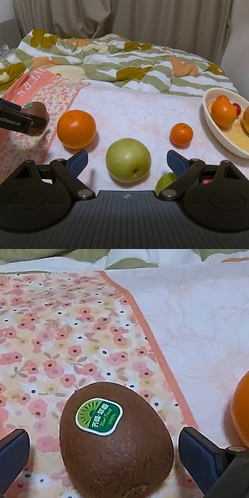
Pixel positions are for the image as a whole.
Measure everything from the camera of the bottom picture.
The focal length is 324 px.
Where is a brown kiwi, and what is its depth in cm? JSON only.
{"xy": [115, 445], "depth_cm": 13.5}
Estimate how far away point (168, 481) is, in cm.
16.4
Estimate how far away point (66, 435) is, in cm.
14.5
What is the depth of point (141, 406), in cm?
14.7
